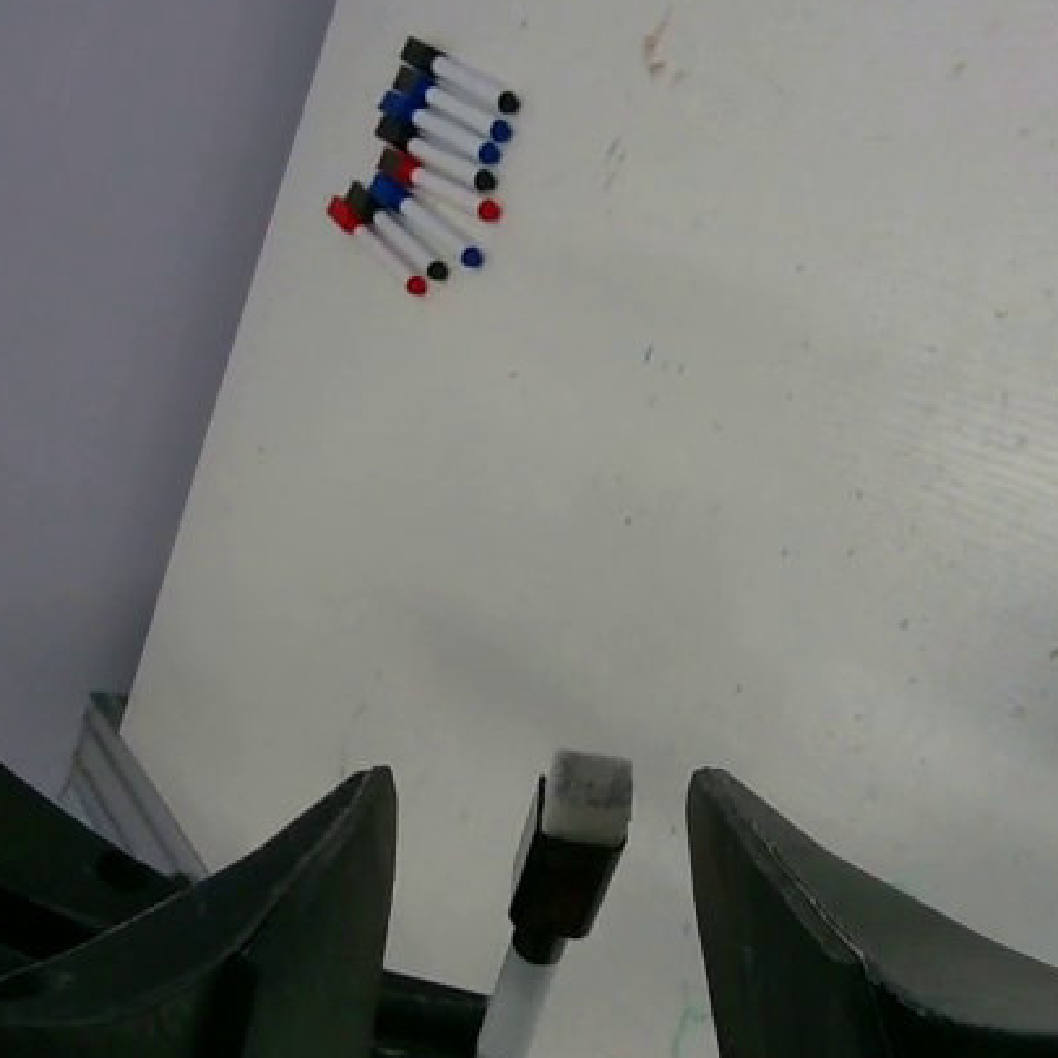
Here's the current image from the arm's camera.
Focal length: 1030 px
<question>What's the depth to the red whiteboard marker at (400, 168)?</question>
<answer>0.517 m</answer>
